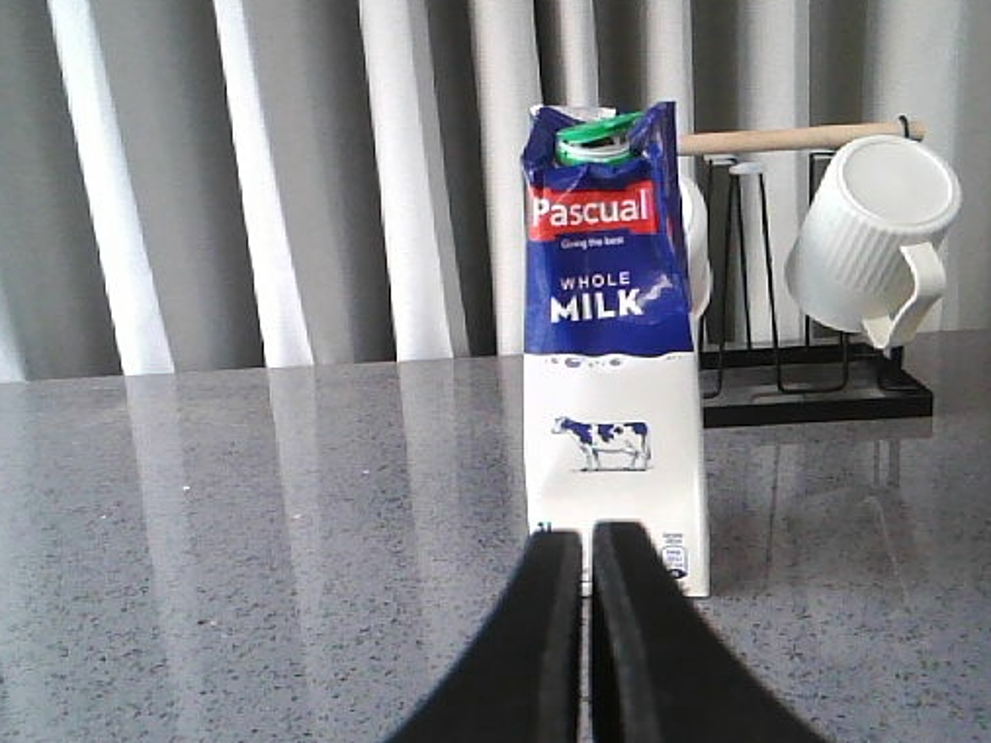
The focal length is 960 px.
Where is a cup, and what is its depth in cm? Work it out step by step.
Pixel: (866, 274)
Edges: (842, 329), (920, 145)
Span in the image = √((920 - 842)² + (329 - 145)²) = 200 px
Actual span ≈ 11.8 cm
Distance from the camera = focal length × actual span / span in the image = 960 × 11.8 / 200 = 56.6 cm
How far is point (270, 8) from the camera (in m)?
0.714
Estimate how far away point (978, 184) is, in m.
0.794
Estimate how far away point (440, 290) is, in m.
0.778
